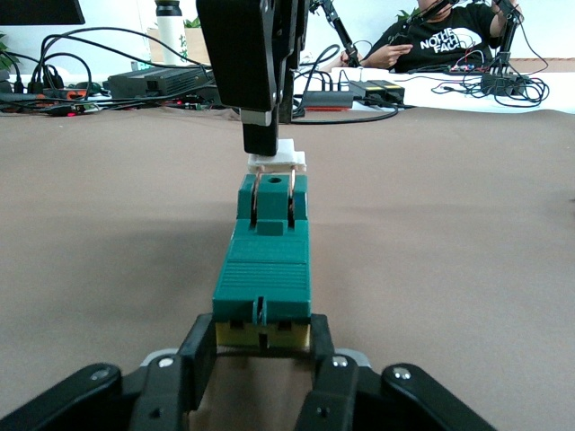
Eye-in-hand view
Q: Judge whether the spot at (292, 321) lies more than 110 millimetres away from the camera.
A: yes
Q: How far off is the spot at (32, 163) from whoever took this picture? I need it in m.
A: about 0.393 metres
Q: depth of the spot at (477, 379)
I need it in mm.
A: about 146 millimetres
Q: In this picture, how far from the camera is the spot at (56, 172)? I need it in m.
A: about 0.366 metres
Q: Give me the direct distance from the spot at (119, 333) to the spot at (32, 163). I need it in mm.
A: about 328 millimetres
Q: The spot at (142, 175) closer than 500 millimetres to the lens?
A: yes
